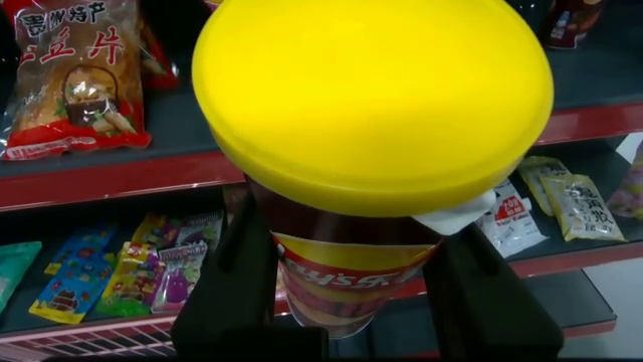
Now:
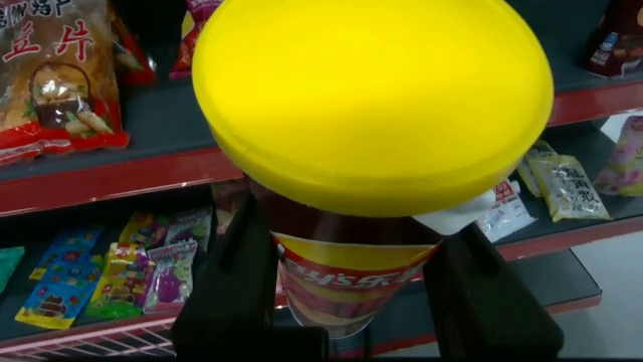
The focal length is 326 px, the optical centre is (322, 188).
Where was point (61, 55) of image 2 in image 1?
[93, 59]
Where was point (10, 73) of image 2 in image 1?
[45, 74]
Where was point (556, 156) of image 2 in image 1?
[569, 175]
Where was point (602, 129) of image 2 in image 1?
[617, 149]
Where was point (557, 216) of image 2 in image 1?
[569, 235]
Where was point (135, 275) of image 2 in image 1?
[145, 274]
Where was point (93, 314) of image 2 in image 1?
[103, 310]
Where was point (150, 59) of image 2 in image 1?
[173, 65]
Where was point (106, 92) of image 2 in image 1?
[132, 94]
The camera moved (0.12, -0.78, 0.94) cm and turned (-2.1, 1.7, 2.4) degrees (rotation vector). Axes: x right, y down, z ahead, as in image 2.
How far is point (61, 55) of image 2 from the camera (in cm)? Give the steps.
Same point in image 1: (93, 59)
Lens distortion: small
Without the rotation = (93, 59) rotated by (2.1, -1.7, -2.4) degrees = (69, 52)
Disparity in x = 69 - 61 = 8 px, too small to triangulate
Depth: about 36.9 cm
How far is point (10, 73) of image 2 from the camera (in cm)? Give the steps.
Same point in image 1: (45, 74)
Lens distortion: small
Without the rotation = (45, 74) rotated by (2.1, -1.7, -2.4) degrees = (19, 70)
Disparity in x = 19 - 10 = 9 px, too small to triangulate
Depth: about 37.1 cm
